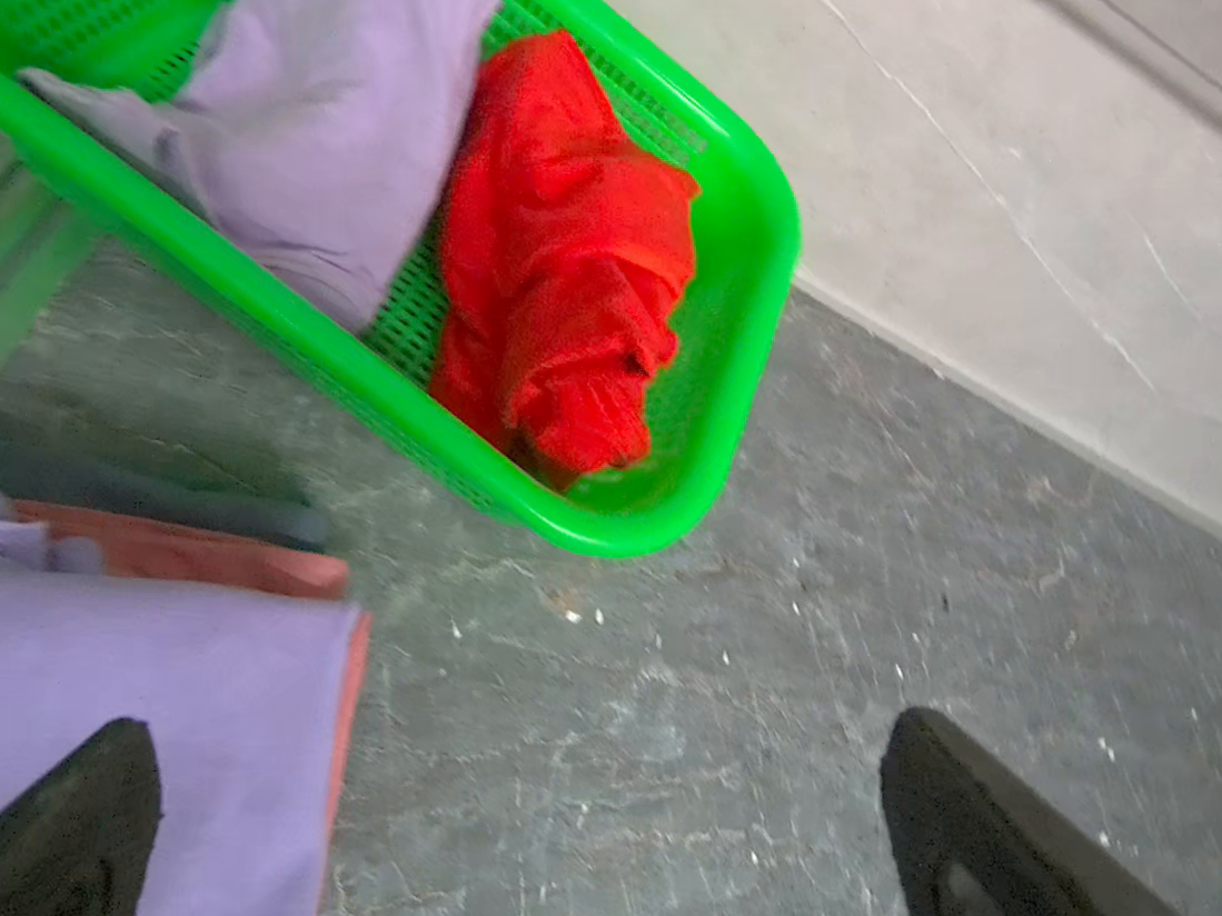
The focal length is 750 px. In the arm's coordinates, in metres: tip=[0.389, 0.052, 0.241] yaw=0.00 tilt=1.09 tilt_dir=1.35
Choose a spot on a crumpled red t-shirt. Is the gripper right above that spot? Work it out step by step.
Crumpled red t-shirt: at (556, 229)
Spot straight below the gripper: (307, 833)
Gap right in the image ≈ 0.072 m
Gap up in the image ≈ 0.215 m
Image right, in the arm's axes = (cos(yaw), sin(yaw)) = (cos(0.00), sin(0.00)) = (1.000, 0.000)
Image up, in the arm's axes = (-sin(yaw), cos(yaw)) = (0.000, 1.000)
Move = gap right * image right + gap up * image up = 0.072 * (1.000, 0.000) + 0.215 * (0.000, 1.000) = (0.072, 0.215) m
New position = tip + move = (0.389, 0.052) + (0.072, 0.215) = (0.461, 0.267) m
Length of the move = sqrt(0.072^2 + 0.215^2) = 0.227 m
Lined up (within 0.02 m)? 0.227 >= 0.02, so no
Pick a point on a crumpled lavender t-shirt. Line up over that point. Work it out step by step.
Crumpled lavender t-shirt: at (337, 90)
Spot straight below the gripper: (307, 833)
Gap right in the image ≈ -0.029 m (measured in the arm's xy plane; from this camera angle, the point appears right of the landing spot)
Gap up in the image ≈ 0.281 m
Image right, in the arm's axes = (cos(yaw), sin(yaw)) = (cos(0.00), sin(0.00)) = (1.000, 0.000)
Image up, in the arm's axes = (-sin(yaw), cos(yaw)) = (0.000, 1.000)
Move = gap right * image right + gap up * image up = -0.029 * (1.000, 0.000) + 0.281 * (0.000, 1.000) = (-0.029, 0.281) m
New position = tip + move = (0.389, 0.052) + (-0.029, 0.281) = (0.360, 0.333) m
Length of the move = sqrt((-0.029)^2 + 0.281^2) = 0.282 m
Lined up before moving (within 0.02 m)? 0.282 >= 0.02, so no
